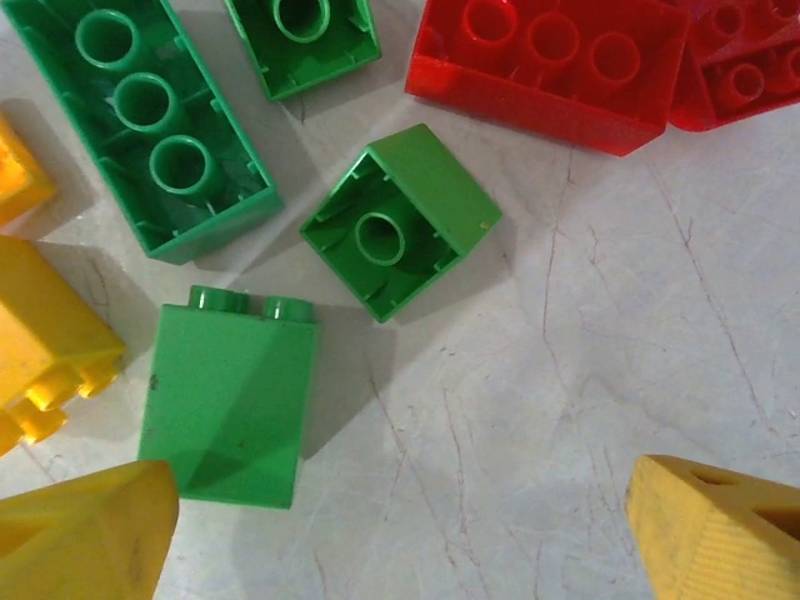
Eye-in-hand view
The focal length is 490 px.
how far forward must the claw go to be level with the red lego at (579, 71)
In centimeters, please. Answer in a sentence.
Moving straight along its axis, the tool tip reaches the level of the red lego at (579, 71) after 7 centimeters.

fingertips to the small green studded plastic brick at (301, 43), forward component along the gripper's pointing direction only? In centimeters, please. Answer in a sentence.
Ignoring sideways offset, the small green studded plastic brick at (301, 43) is ahead of the fingertips along the approach axis by 7 centimeters.

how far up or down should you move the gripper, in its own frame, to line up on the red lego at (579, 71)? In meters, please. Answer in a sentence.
The gripper's vertical error to the red lego at (579, 71), expressed in its own frame, is 0.07 meters up.

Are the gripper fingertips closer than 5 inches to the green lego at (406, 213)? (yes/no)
yes

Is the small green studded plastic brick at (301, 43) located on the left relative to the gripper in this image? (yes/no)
yes

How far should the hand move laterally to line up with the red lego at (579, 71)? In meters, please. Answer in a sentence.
Relative to the jaws, the side-to-side position of the red lego at (579, 71) is 0.04 meters right.

